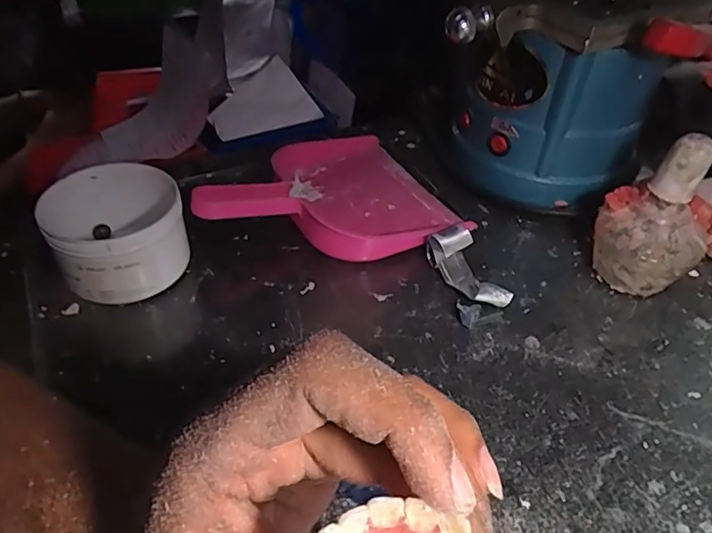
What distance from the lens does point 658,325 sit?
1.300 feet

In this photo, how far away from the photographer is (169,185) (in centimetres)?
41.7

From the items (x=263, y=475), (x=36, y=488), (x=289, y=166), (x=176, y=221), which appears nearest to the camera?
(x=263, y=475)

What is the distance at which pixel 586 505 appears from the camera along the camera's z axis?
295 millimetres

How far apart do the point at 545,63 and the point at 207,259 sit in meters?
0.309

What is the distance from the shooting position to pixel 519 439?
1.061ft

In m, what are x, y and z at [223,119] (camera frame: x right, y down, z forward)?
(-0.146, -0.162, 0.600)

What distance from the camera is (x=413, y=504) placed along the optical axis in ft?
0.416

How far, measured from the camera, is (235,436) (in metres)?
0.135

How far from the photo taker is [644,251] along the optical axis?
15.10 inches

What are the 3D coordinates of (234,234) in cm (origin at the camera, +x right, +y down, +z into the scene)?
(-9.9, -2.6, 44.4)

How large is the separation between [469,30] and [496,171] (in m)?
0.138

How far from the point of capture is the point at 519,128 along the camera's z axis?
0.456 m

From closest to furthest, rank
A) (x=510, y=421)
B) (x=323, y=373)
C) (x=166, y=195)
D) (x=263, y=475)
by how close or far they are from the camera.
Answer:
(x=323, y=373)
(x=263, y=475)
(x=510, y=421)
(x=166, y=195)

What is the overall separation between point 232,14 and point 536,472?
0.823 meters

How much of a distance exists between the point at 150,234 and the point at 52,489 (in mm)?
185

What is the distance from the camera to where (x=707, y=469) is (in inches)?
12.33

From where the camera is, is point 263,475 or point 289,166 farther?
point 289,166

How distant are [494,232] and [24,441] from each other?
1.198 ft

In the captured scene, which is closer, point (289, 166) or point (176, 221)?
point (176, 221)

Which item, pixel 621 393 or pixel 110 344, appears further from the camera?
pixel 110 344

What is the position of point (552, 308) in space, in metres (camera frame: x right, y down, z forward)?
(0.146, 0.031, 0.405)

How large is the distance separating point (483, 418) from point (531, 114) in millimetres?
256
